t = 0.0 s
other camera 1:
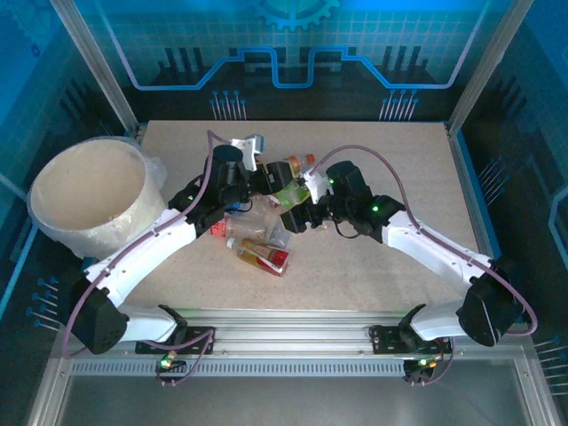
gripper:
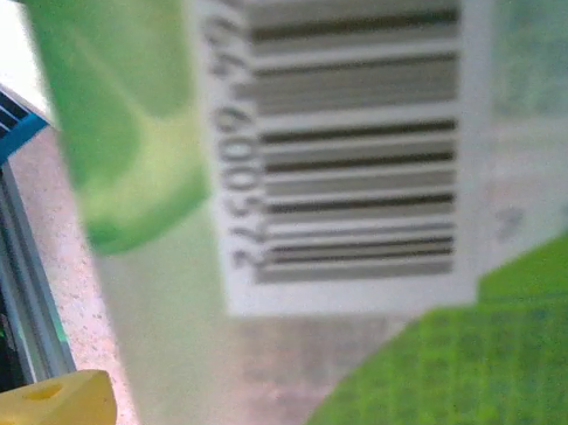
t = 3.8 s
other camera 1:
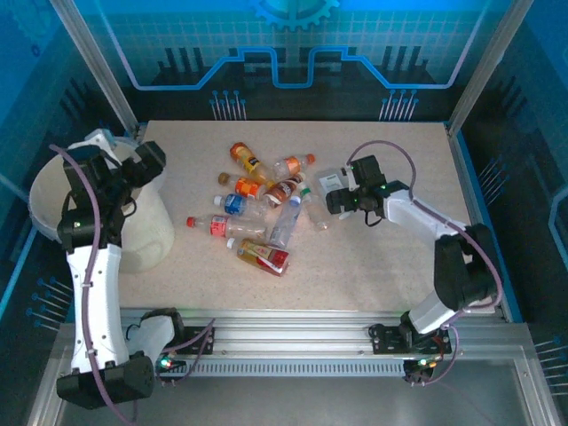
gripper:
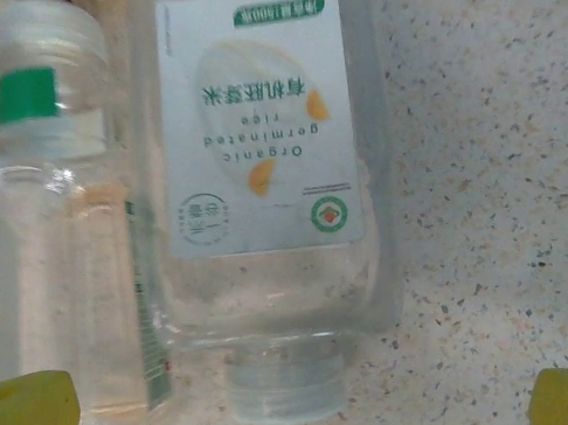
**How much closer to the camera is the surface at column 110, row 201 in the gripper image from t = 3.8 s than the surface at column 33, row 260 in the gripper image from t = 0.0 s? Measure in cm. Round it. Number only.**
27

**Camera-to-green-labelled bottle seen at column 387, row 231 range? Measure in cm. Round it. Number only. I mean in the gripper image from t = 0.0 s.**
5

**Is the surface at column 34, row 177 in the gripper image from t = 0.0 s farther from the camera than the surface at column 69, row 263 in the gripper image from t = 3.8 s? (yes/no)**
Yes

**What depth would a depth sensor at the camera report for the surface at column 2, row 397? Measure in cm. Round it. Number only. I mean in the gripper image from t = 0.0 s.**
8

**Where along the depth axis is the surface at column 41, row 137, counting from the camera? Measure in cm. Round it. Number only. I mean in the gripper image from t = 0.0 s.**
57

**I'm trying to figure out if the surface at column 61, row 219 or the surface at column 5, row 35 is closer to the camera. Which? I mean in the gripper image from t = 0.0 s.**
surface at column 5, row 35

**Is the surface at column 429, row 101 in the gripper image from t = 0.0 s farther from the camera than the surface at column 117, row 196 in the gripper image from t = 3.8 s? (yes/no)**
No

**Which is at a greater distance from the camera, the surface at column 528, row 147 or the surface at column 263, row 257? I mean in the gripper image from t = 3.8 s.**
surface at column 528, row 147

